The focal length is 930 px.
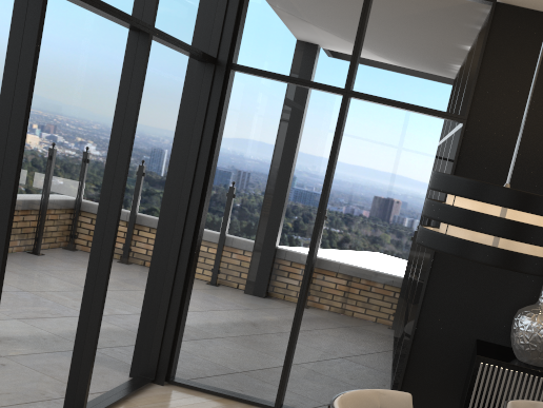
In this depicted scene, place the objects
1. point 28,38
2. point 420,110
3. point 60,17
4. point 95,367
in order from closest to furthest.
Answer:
1. point 28,38
2. point 60,17
3. point 95,367
4. point 420,110

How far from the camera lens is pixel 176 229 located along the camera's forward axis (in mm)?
5878

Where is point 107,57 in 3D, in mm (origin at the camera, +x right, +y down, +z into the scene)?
(-734, -648, 4448)

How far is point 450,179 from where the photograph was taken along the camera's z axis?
313 centimetres

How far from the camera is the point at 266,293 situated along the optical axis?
5.91m

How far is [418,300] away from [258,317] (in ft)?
3.37

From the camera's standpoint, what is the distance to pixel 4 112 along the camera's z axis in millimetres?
3658

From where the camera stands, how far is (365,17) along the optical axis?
5706mm

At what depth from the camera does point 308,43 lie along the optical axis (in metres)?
5.83

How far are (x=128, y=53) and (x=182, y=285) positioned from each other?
1725 millimetres

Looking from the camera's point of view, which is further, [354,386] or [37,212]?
[354,386]

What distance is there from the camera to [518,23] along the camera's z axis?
18.3ft

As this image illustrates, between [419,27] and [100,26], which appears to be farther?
[419,27]

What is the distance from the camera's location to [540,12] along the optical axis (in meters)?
5.56

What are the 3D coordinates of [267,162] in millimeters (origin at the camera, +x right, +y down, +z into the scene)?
(-19, -247, 5893)

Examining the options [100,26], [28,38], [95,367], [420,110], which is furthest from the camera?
[420,110]

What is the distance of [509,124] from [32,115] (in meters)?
2.94

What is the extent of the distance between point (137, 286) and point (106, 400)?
0.68 metres

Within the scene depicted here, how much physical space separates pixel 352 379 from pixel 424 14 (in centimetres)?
225

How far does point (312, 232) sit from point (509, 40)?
1.64 meters

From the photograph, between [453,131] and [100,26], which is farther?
[453,131]

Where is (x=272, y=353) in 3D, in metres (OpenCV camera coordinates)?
(0.00, 0.95, 5.91)

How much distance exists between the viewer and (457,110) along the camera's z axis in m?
5.66
